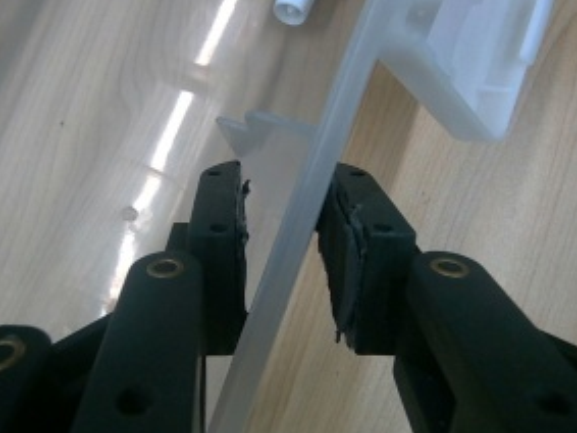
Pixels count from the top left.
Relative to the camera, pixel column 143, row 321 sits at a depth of 62 mm.
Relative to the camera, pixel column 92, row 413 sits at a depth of 48 mm.
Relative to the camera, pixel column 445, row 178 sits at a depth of 168 mm.
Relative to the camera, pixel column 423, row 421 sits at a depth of 70 mm.
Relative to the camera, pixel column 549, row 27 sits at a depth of 176 mm.
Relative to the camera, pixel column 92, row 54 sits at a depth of 185 mm.
